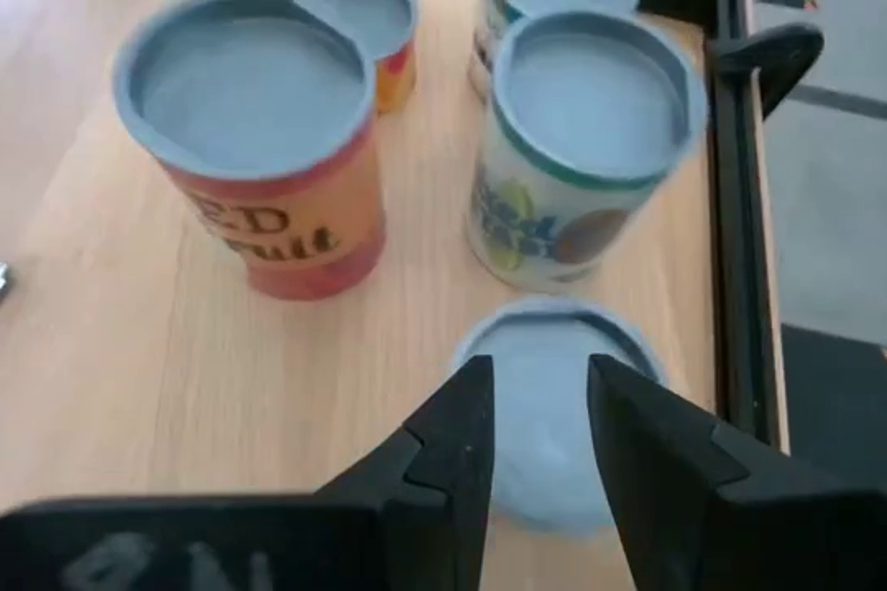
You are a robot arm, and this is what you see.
Rotate the picture 90 degrees clockwise. Does the green-and-white can at 582,140 end up below or above the red-labelled can at 266,156?
=> below
A puck slides from the red-labelled can at 266,156 horizontally toward the right border of the image. Will it go over the image's central vertical line?
=> yes
